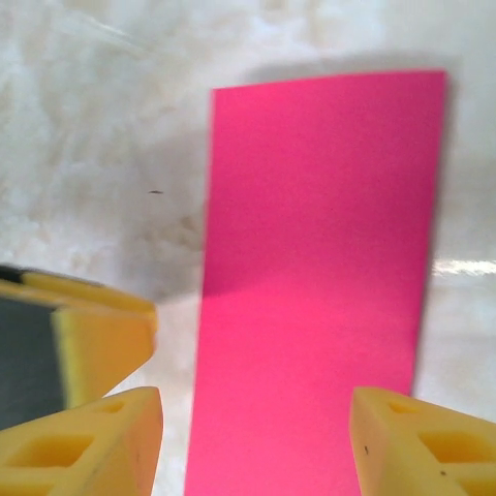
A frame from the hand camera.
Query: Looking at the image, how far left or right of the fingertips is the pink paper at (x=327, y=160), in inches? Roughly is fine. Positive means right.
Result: 1
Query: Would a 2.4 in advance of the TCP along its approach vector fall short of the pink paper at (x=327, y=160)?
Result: yes
